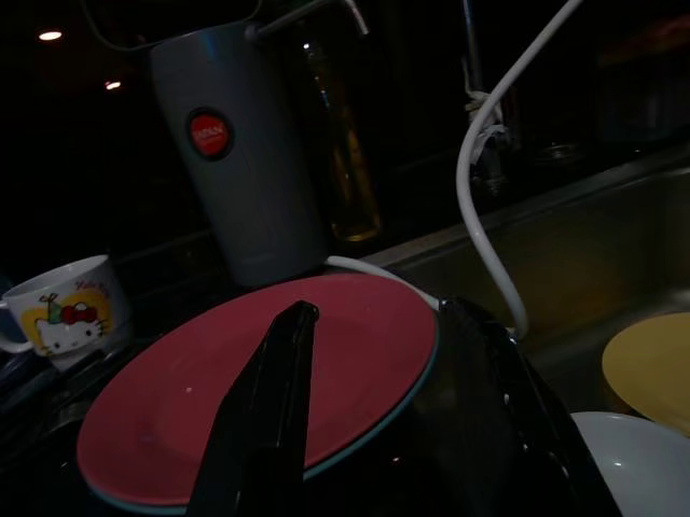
From point (552, 456) to the yellow plate seen at (649, 369) it is 0.517 m.
The straight-line distance between point (170, 402) and point (72, 346) is 0.139 m.
Measured from the camera, the farther of the yellow plate seen at (649, 369) and point (72, 346) is the yellow plate seen at (649, 369).
Checking point (250, 260) against point (184, 271), the one with less depth is point (250, 260).
From the camera's viewpoint, the closer of point (170, 402) and point (524, 208) is point (170, 402).
Looking through the camera, point (105, 252) is about 0.522 m away.
As far as I can tell, point (552, 456) is 0.063 m from the camera.
